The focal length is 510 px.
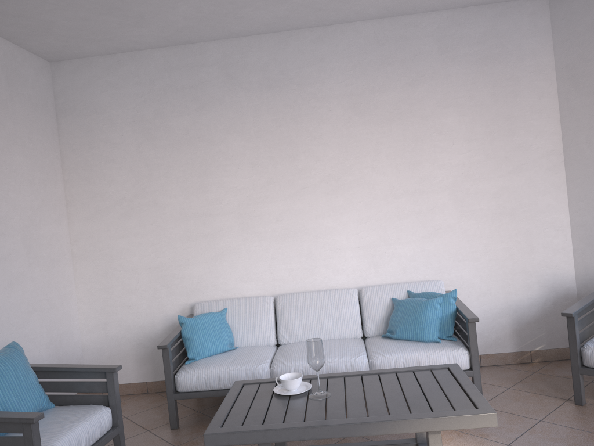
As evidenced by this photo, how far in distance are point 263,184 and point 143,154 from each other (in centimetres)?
105

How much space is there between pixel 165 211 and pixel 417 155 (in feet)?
7.06

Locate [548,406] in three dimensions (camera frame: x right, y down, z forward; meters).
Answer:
(1.61, 1.17, 3.29)

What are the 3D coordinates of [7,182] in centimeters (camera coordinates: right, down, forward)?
(-206, -29, 366)

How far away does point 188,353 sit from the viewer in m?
3.74

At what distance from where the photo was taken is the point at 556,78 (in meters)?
4.09

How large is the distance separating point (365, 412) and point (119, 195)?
9.70 ft

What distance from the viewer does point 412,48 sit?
13.7ft

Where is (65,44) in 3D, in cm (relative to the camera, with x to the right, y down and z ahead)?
(-181, -140, 403)

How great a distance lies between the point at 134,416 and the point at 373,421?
2.37 metres

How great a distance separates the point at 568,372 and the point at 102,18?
426cm

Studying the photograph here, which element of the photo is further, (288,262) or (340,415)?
(288,262)

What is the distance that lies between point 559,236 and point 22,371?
3907 millimetres

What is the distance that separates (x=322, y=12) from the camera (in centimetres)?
393

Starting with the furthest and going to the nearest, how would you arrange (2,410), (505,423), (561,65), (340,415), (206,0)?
(561,65), (206,0), (505,423), (2,410), (340,415)

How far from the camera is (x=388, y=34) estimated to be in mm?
4179

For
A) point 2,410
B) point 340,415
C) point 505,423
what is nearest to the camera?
point 340,415

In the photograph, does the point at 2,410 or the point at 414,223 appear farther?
the point at 414,223

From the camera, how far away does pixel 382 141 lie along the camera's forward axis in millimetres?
4203

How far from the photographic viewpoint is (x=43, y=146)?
4.17 meters

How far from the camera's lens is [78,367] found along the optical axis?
3.09 metres

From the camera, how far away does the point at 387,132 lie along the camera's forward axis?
4200 millimetres

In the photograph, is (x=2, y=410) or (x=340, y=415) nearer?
(x=340, y=415)
